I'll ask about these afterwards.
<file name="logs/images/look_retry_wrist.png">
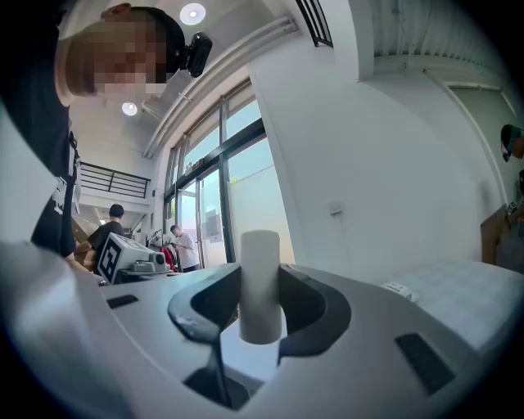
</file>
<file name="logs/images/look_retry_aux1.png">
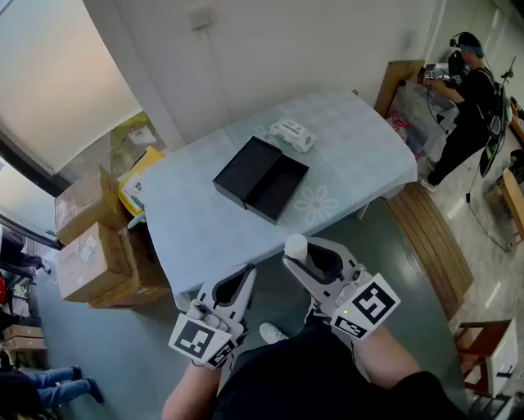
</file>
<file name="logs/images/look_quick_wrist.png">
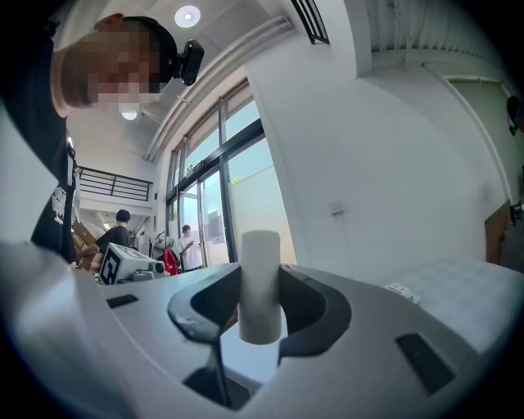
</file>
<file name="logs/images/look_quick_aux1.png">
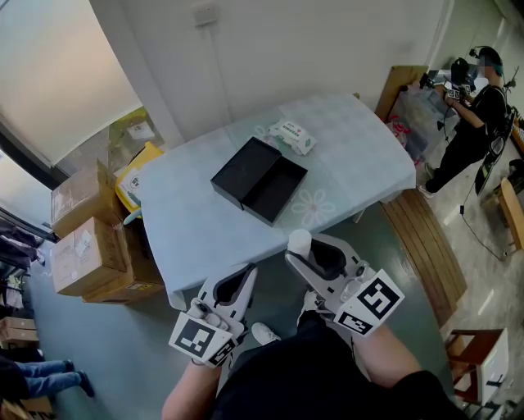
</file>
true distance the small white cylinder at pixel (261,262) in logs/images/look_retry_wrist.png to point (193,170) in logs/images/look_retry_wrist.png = 264.0 cm
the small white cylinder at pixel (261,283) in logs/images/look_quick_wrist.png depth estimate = 9.0 cm
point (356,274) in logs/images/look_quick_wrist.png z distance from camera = 66.0 cm
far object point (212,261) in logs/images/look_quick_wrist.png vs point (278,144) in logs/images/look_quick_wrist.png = point (212,261) in logs/images/look_quick_wrist.png
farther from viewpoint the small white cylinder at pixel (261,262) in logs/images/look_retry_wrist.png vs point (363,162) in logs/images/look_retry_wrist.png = point (363,162) in logs/images/look_retry_wrist.png
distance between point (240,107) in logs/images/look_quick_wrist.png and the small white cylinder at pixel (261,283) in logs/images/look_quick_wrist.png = 295.7 cm
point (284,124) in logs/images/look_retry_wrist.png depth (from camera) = 112.0 cm
